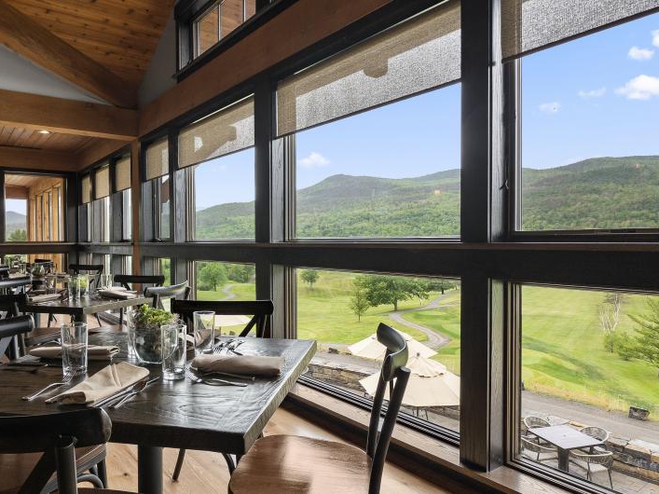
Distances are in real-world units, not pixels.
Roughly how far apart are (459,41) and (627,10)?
0.70 meters

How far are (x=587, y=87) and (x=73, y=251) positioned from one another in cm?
832

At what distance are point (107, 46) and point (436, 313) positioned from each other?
4.81m

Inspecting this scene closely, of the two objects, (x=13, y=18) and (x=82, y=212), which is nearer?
(x=13, y=18)

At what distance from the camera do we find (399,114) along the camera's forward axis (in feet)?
8.84

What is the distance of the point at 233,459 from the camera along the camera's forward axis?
84.4 inches

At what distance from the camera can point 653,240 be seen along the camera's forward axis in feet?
5.49

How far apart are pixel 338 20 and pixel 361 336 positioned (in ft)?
6.11

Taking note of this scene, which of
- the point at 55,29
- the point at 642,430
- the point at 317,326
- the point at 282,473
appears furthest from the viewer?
the point at 55,29

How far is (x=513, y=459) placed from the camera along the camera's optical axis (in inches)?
82.3

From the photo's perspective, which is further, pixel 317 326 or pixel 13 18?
pixel 13 18

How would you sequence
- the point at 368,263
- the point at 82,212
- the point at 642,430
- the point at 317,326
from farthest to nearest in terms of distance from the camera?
the point at 82,212 → the point at 317,326 → the point at 368,263 → the point at 642,430

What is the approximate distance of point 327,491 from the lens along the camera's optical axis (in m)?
1.39

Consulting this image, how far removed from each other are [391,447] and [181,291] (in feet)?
5.19

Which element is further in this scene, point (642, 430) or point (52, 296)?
point (52, 296)

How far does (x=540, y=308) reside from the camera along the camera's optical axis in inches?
80.3

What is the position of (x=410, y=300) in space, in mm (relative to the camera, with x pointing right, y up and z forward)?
(441, -295, 2652)

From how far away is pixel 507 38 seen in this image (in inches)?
79.4

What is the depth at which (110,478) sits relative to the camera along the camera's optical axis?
2.23m

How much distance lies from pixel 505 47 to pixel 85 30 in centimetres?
467

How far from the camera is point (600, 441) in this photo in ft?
6.18

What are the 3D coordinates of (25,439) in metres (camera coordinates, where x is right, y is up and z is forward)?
(-0.53, -0.34, 0.80)

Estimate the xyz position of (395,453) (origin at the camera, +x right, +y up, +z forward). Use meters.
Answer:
(0.33, -1.04, 2.43)
